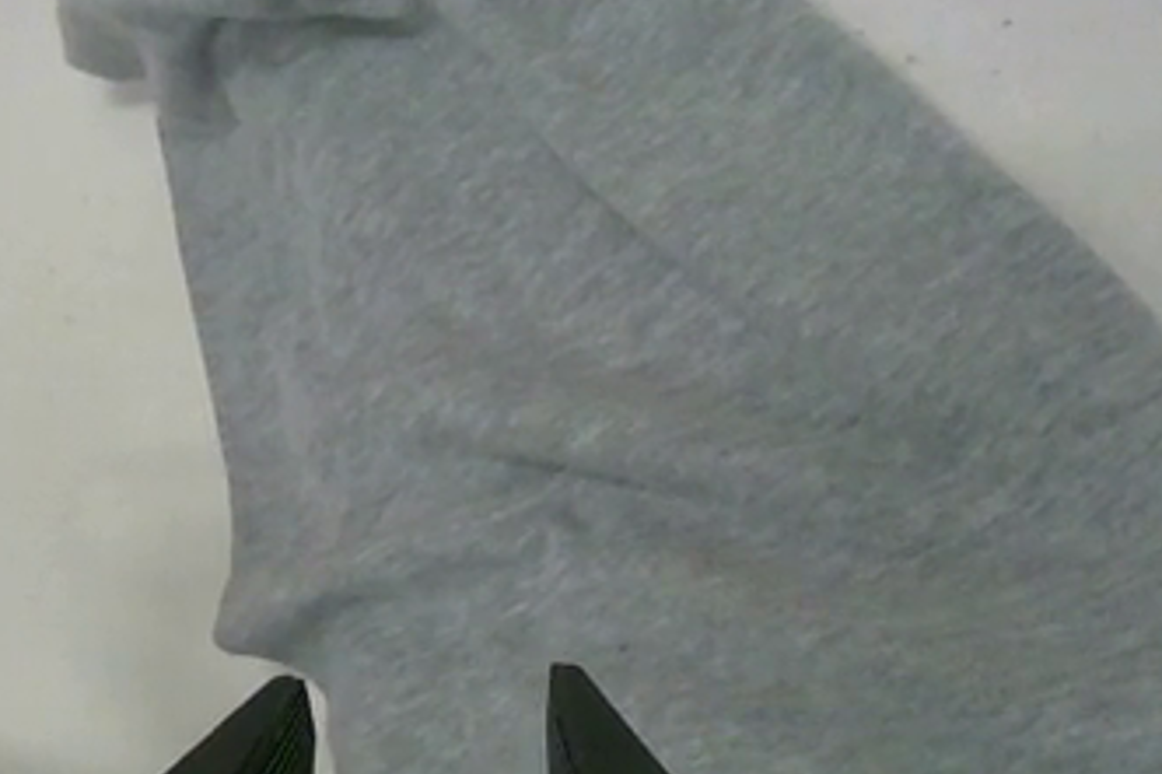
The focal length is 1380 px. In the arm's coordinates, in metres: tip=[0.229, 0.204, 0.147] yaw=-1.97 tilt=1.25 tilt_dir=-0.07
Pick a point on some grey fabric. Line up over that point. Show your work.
Grey fabric: pixel (649, 355)
Going straight down, the gripper lands at: (969, 756)
Offset right in the picture ~ -0.061 m
Offset up in the picture ~ 0.090 m
Picture right, in the arm's axes = (cos(yaw), sin(yaw)) = (cos(-1.97), sin(-1.97)) = (-0.389, -0.921)
Picture up, in the arm's axes = (-sin(yaw), cos(yaw)) = (0.921, -0.389)
Move = offset right * picture right + offset up * picture up = -0.061 * (-0.389, -0.921) + 0.090 * (0.921, -0.389) = (0.107, 0.021) m
New position = tip + move = (0.229, 0.204) + (0.107, 0.021) = (0.336, 0.225) m
Length of the move = sqrt(0.107**2 + 0.021**2) = 0.109 m
Lined up before moving (within 0.02 m)? 0.109 >= 0.02, so no
